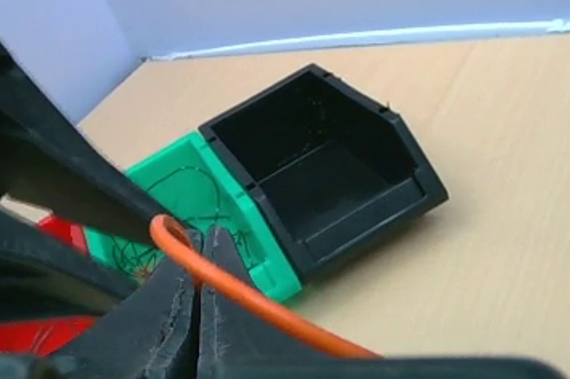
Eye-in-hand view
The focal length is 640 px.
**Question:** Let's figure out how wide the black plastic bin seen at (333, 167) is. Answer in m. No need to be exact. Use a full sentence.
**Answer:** A gripper closing on the black plastic bin seen at (333, 167) needs an opening of about 0.12m.

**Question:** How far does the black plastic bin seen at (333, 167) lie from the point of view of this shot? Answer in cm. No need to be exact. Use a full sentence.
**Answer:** The black plastic bin seen at (333, 167) sits 56cm from the camera.

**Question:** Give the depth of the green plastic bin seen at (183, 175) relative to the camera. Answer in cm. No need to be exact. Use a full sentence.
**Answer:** From where the picture was taken, the green plastic bin seen at (183, 175) is about 55cm away.

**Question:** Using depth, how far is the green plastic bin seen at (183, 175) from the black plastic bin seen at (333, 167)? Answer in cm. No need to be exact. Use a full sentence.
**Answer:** Between the green plastic bin seen at (183, 175) and the black plastic bin seen at (333, 167), the distance is 13cm.

